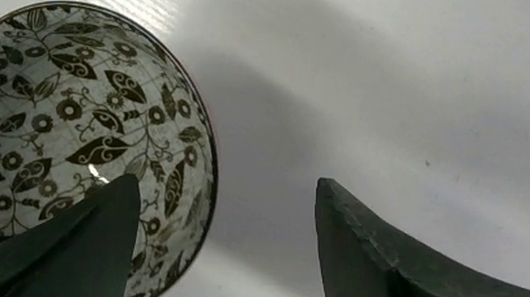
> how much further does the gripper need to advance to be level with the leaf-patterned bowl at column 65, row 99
6.7 cm in the pointing direction.
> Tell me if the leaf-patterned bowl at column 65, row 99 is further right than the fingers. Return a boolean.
false
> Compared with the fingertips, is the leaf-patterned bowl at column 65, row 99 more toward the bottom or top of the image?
The leaf-patterned bowl at column 65, row 99 is nearer the top of the image than the fingertips.
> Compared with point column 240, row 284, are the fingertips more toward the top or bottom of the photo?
The fingertips are closer to the top edge than point column 240, row 284.
